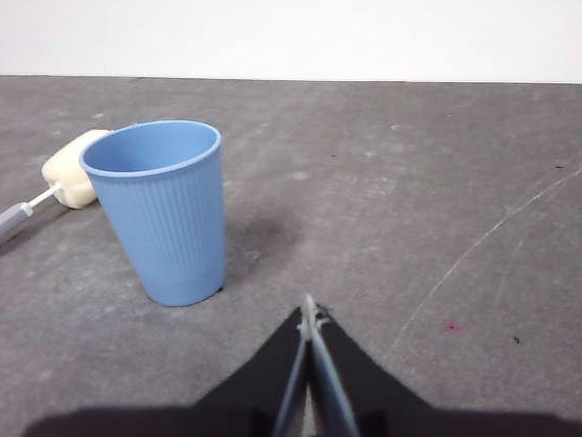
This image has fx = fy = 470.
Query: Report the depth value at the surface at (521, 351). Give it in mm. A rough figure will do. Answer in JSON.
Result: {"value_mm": 263}
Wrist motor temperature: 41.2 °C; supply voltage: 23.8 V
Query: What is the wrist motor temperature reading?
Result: 41.2 °C
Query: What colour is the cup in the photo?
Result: The cup is light blue.
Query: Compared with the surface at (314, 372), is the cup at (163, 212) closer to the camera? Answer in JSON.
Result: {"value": false}
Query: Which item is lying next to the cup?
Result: A cream-coloured, sponge-like tool with a handle is lying next to the cup.
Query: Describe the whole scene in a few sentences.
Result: An upright cup with ribbed sides and a sponge-like tool with a handle are at the left of a dark, scuffed surface. The right side of the surface is mostly empty apart from scratches and small marks. The tips of a gripper show at the bottom, and a plain white area runs along the top.
